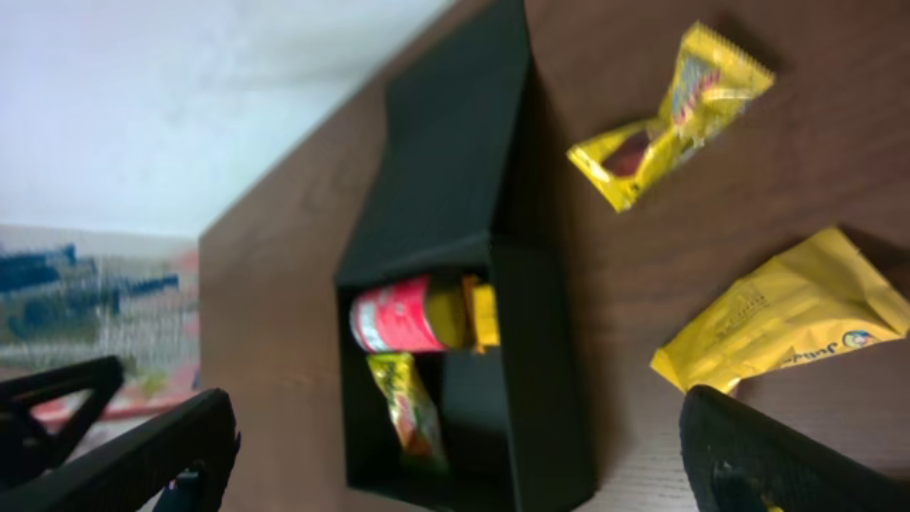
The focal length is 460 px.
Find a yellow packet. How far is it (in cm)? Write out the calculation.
Location: (814, 307)
Edge pixels: (759, 267), (790, 365)
Apparent size = √((790 − 759)² + (365 − 267)²) = 103 px
Real size ≈ 4.9 cm
Distance from the camera = focal length × real size ÷ apparent size = 460 × 4.9 ÷ 103 = 21.9 cm
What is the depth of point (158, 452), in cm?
7.6
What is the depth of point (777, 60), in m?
0.25
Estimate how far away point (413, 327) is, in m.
0.36
